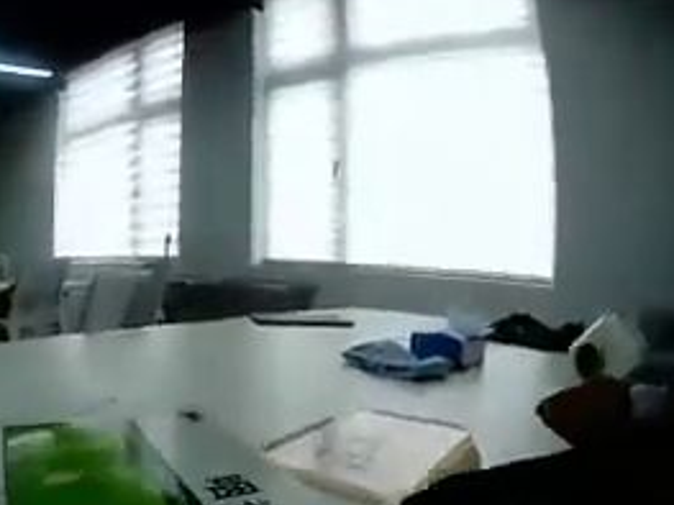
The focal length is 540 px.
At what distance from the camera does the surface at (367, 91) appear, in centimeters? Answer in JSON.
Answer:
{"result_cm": 295.6}
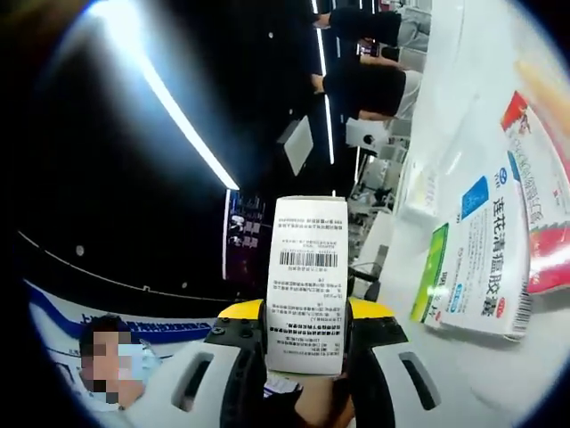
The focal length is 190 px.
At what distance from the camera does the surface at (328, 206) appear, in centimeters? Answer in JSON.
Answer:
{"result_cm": 12.4}
